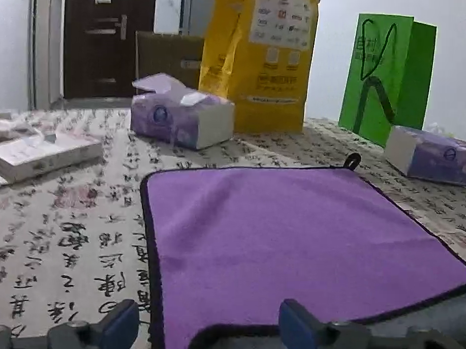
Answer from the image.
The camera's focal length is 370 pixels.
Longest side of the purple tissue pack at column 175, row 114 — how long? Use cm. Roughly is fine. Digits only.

16

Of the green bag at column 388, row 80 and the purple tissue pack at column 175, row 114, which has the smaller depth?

purple tissue pack

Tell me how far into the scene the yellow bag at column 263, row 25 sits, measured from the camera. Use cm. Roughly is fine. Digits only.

51

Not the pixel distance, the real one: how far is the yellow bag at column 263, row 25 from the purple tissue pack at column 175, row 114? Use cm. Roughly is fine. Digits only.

20

